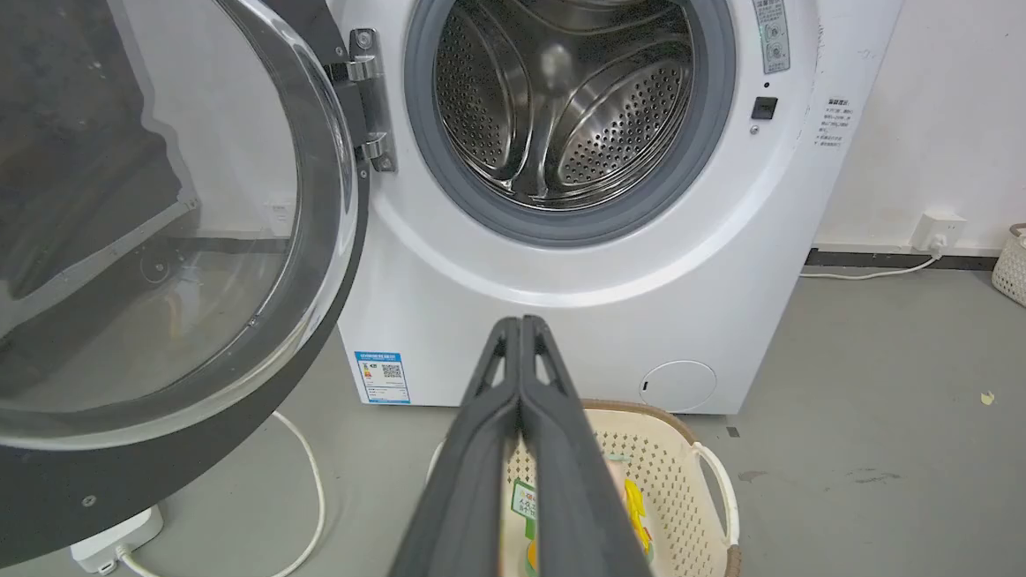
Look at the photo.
farthest of the white power strip at (x=94, y=551) and the wall socket at (x=941, y=225) ... The wall socket.
estimated width of the wall socket at (x=941, y=225) ... 11.2 centimeters.
